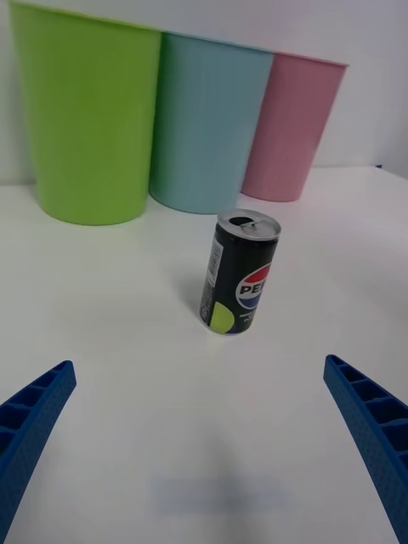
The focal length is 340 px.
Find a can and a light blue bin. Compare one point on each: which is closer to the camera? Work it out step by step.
Can: at (241, 256), depth ≈ 25.9 cm
Light blue bin: at (207, 110), depth ≈ 42.4 cm
Compare the depths: 25.9 < 42.4
Closer to the camera: can
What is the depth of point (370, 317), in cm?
35.8
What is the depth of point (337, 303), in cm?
37.2
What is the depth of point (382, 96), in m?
0.803
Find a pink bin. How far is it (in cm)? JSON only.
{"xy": [297, 104], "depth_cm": 50.6}
